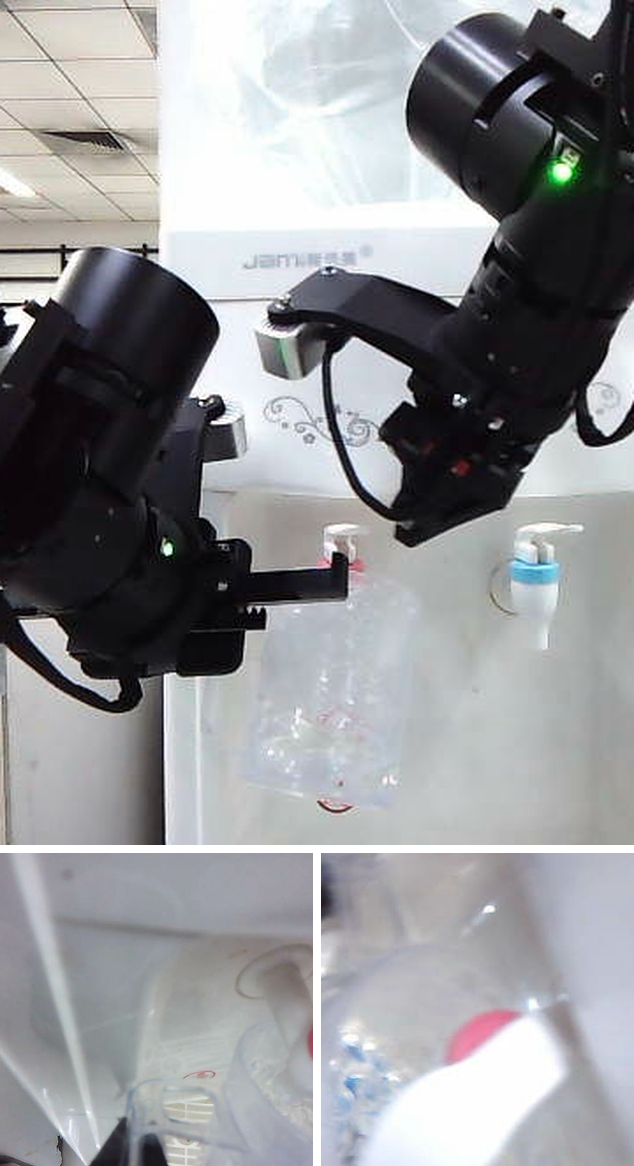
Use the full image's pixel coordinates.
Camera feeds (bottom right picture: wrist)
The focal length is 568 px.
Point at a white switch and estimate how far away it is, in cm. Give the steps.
Pixel: (463, 1112)
Opposite edges: (434, 1071), (492, 1164)
Size in pixels = √((492 - 434)² + (1164 - 1071)²) = 110 px
True size ≈ 2.1 cm
Distance from the camera = focal length · true size / size in pixels = 568 · 2.1 / 110 = 10.8 cm
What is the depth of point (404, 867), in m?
0.148
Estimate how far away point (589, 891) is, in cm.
8.5
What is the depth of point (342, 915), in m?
0.150
